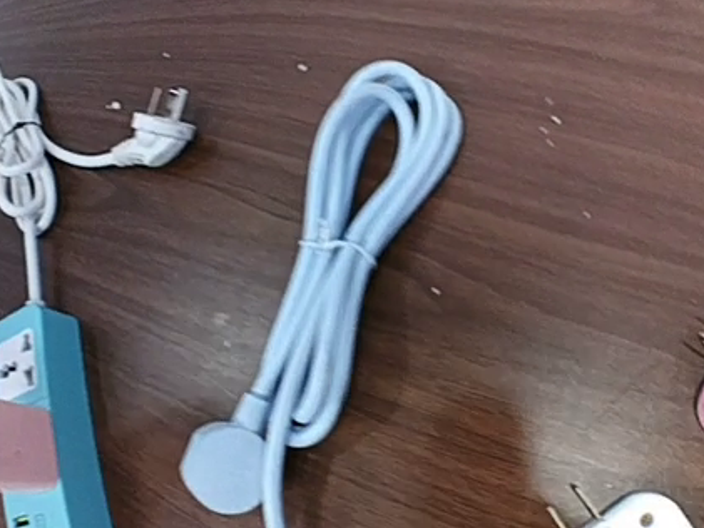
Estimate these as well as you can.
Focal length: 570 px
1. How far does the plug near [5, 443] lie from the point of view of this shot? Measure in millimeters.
210 millimetres.
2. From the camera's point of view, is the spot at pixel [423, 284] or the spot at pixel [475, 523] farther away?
The spot at pixel [423, 284].
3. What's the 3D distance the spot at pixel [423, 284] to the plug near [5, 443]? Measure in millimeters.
200 millimetres.
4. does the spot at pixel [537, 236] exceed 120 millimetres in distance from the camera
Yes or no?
Yes.
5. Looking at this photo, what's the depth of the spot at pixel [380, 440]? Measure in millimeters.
227 millimetres.
